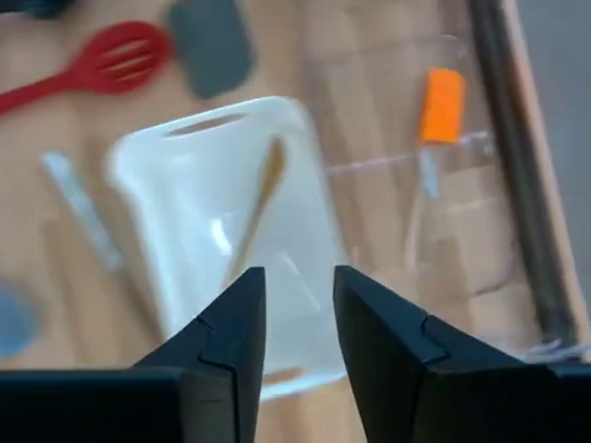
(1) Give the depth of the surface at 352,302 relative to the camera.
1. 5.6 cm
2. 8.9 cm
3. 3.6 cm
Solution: 2. 8.9 cm
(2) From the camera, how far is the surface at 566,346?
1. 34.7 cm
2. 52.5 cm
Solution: 1. 34.7 cm
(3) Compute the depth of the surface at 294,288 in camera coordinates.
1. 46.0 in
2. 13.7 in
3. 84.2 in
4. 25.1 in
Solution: 2. 13.7 in
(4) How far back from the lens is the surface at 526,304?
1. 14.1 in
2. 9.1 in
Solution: 1. 14.1 in
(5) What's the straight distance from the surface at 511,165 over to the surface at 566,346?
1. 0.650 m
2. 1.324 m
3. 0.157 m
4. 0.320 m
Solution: 3. 0.157 m
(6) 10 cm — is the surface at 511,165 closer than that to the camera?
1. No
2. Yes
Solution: 1. No
